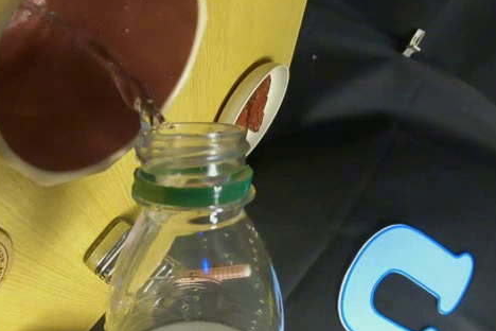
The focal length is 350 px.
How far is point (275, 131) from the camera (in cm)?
79.6
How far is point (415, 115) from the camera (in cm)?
82.7
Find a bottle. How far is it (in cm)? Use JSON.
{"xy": [196, 305], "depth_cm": 9.2}
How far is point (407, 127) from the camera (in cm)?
80.4
